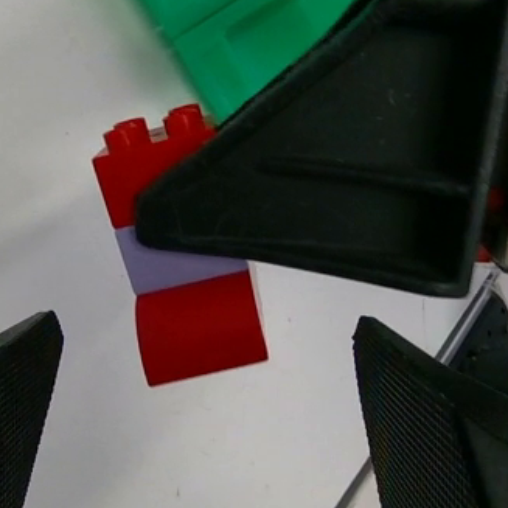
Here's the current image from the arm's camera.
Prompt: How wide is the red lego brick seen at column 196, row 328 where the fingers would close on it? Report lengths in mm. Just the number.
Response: 31

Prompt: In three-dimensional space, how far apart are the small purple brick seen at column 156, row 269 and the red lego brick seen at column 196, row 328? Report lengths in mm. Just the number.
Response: 18

